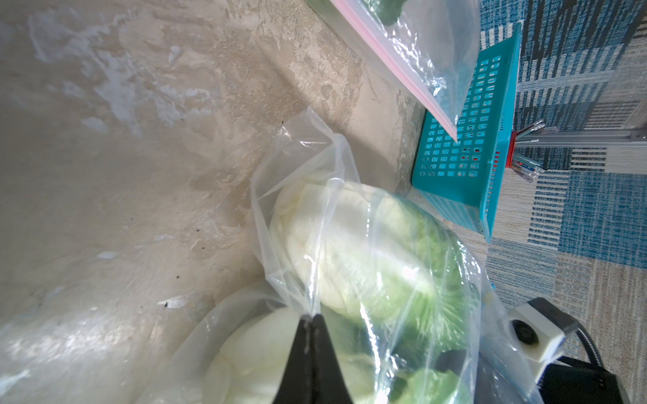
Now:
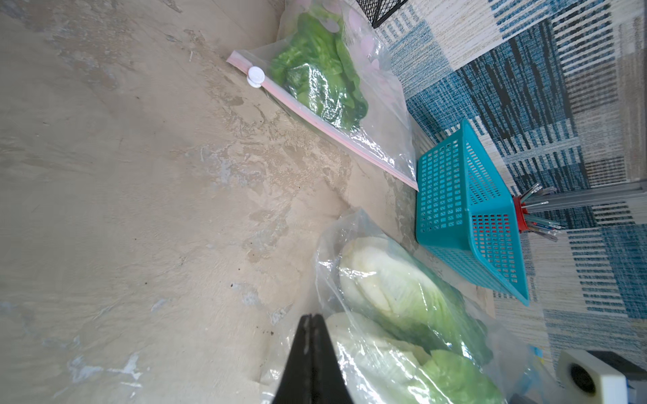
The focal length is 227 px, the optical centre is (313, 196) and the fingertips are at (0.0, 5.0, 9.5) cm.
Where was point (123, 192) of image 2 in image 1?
out of view
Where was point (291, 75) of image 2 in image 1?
out of view
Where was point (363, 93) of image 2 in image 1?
out of view
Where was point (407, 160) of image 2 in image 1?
[452, 88]
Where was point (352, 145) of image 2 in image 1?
[388, 53]
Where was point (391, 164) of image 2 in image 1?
[432, 92]
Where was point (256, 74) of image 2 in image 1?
out of view
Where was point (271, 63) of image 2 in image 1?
out of view
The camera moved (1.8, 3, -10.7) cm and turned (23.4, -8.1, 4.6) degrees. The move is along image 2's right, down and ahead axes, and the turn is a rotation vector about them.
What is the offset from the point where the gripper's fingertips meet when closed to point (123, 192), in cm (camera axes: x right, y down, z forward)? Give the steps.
Match in image 1: out of view, so can't triangulate
Depth by eye ≈ 16.8 cm
Right of the camera = (x − centre x) × depth / focal length = (123 − 313) × 16.8 / 227 = -14.1 cm
Down from the camera = (y − centre y) × depth / focal length = (192 − 196) × 16.8 / 227 = -0.3 cm
Offset = (right, down, depth) − fingertips = (-14.1, -0.3, 16.8) − (0.0, 5.0, 9.5) = (-14.1, -5.3, 7.3) cm
Between the fingers? no
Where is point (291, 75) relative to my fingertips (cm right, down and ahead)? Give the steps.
Match in image 1: out of view, so can't triangulate
Depth by eye ≈ 22.1 cm
Right of the camera ≈ -2.1 cm
Down from the camera ≈ -11.1 cm
Offset = (right, down, depth) − fingertips = (-2.1, -11.1, 22.1) − (0.0, 5.0, 9.5) = (-2.1, -16.1, 12.6) cm
Between the fingers? no
